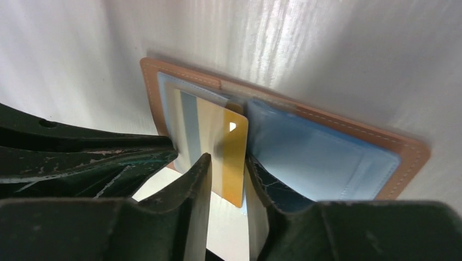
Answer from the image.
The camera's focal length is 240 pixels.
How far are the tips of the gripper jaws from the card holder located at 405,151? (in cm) The distance separating the card holder located at 405,151 from the fingertips is 9.2 cm.
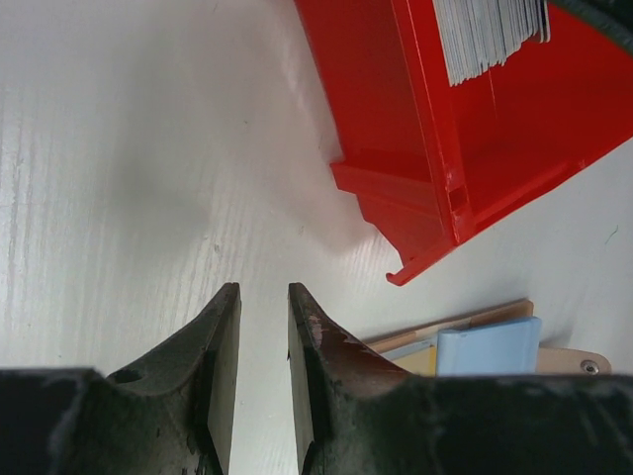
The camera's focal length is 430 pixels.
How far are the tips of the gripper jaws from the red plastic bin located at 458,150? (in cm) The distance separating the red plastic bin located at 458,150 from the fingertips is 8.0 cm.
